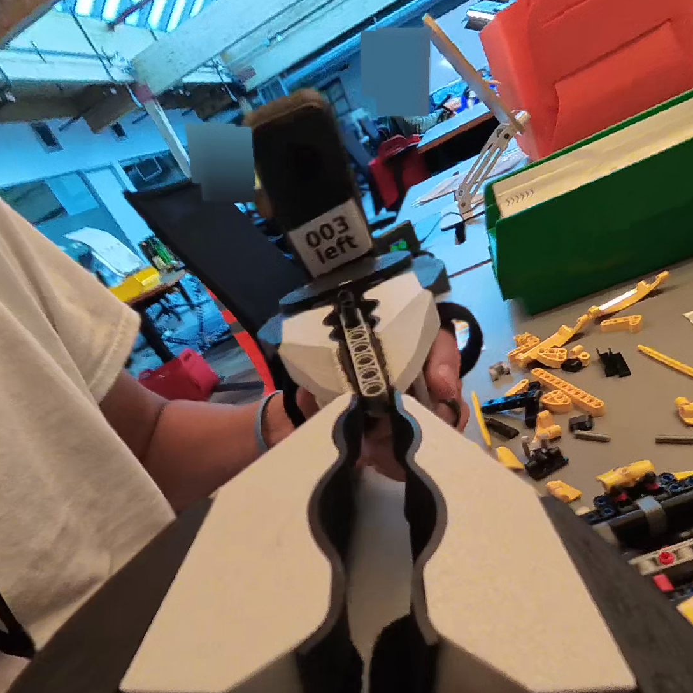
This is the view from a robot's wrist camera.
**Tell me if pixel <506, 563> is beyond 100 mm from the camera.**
no

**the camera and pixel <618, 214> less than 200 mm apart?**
no

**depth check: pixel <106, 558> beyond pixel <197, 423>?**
no

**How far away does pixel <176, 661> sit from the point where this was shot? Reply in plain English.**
The camera is separated from pixel <176, 661> by 62 mm.

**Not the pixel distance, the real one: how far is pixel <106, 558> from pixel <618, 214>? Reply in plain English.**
The vector from pixel <106, 558> to pixel <618, 214> has a length of 488 mm.

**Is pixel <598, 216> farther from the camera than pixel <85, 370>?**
yes

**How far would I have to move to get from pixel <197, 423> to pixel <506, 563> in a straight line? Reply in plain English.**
The distance separating pixel <197, 423> and pixel <506, 563> is roughly 403 mm.

